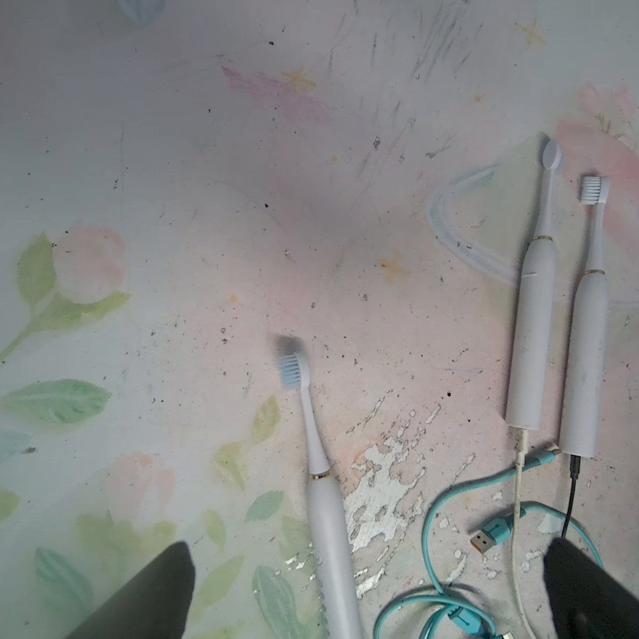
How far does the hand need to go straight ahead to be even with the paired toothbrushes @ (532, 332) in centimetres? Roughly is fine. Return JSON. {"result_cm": 18}
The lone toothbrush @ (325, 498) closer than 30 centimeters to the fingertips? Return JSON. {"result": true}
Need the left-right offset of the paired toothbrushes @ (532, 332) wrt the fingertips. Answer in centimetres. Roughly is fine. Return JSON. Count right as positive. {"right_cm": 12}
